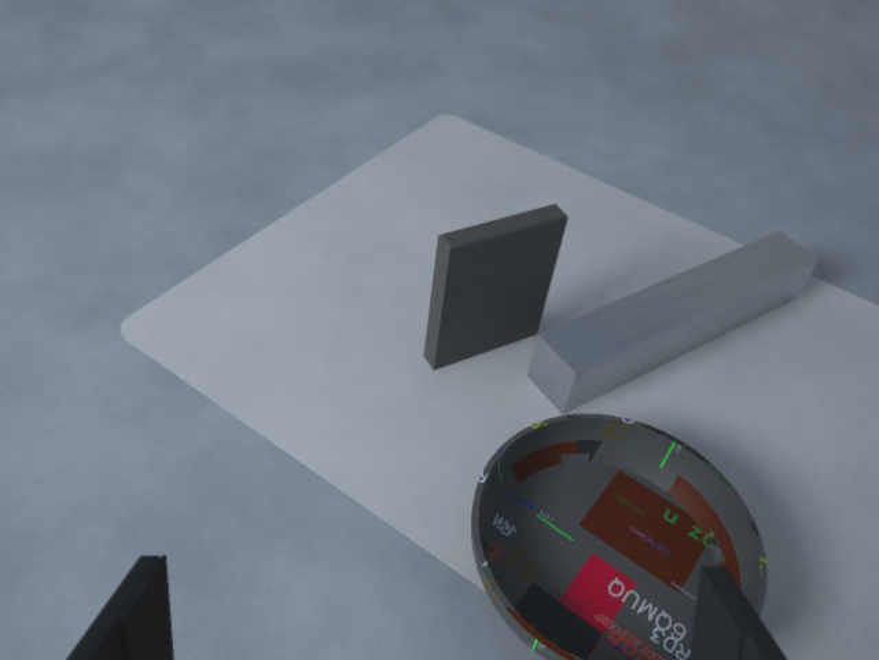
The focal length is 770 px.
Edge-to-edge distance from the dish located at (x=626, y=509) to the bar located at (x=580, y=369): 2cm
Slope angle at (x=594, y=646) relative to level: 0°
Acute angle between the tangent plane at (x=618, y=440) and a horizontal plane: 73°
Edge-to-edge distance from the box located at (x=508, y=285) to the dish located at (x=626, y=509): 5cm
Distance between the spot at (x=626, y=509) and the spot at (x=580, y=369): 5cm
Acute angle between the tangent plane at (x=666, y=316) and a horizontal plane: 0°
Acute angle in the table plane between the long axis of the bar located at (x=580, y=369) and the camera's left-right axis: 33°
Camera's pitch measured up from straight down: 45°
